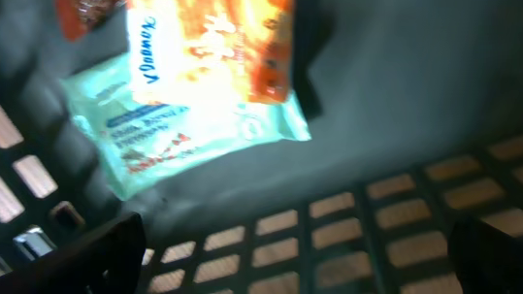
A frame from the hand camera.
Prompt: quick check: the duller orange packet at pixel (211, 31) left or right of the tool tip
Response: My answer: left.

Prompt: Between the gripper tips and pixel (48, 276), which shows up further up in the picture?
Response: The gripper tips are further up in the picture.

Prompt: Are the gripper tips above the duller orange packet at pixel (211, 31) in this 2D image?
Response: No.

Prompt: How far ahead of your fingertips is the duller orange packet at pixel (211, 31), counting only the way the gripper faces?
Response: 6.9 cm forward.

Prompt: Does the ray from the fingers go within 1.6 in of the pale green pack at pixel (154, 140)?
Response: no

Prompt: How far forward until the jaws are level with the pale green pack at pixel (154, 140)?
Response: Roughly 8.4 cm.

